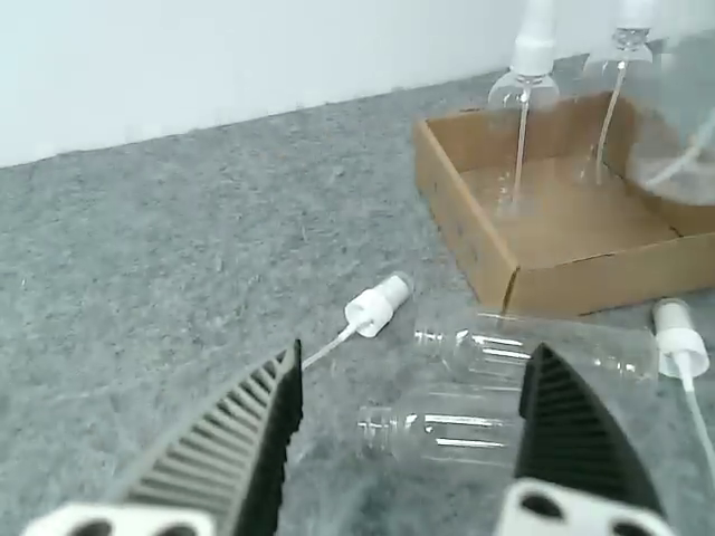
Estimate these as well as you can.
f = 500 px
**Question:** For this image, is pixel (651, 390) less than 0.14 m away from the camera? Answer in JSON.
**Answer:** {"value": false}

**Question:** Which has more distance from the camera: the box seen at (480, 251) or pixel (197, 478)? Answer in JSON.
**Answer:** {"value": "box seen at (480, 251)"}

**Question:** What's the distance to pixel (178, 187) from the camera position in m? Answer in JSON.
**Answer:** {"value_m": 0.341}

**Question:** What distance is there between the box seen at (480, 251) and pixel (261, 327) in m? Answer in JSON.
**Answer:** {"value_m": 0.122}

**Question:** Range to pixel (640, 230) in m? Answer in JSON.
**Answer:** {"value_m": 0.316}

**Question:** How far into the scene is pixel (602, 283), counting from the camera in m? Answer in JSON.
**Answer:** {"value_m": 0.253}

